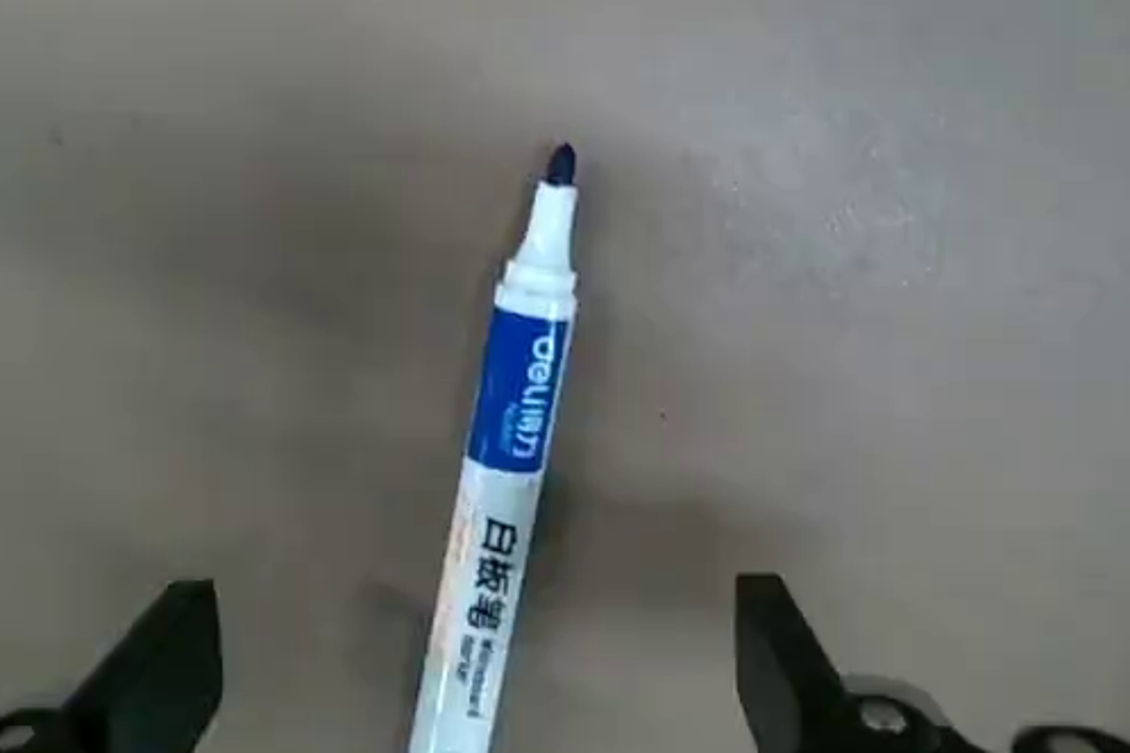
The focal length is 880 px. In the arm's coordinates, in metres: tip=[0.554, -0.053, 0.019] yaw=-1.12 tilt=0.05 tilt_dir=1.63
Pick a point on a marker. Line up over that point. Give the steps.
Marker: pixel (498, 488)
Spot straight below the gripper: (487, 573)
Offset right in the picture: about 0.001 m
Offset up in the picture: about 0.016 m
Picture right, in the arm's axes = (cos(yaw), sin(yaw)) = (cos(-1.12), sin(-1.12)) = (0.436, -0.900)
Picture up, in the arm's axes = (-sin(yaw), cos(yaw)) = (0.900, 0.436)
Move = offset right * picture right + offset up * picture up = 0.001 * (0.436, -0.900) + 0.016 * (0.900, 0.436) = (0.015, 0.006) m
New position = tip + move = (0.554, -0.053) + (0.015, 0.006) = (0.569, -0.047) m
Length of the move = sqrt(0.015^2 + 0.006^2) = 0.016 m
Lined up before the move (within 0.02 m)? 0.016 < 0.02, so yes
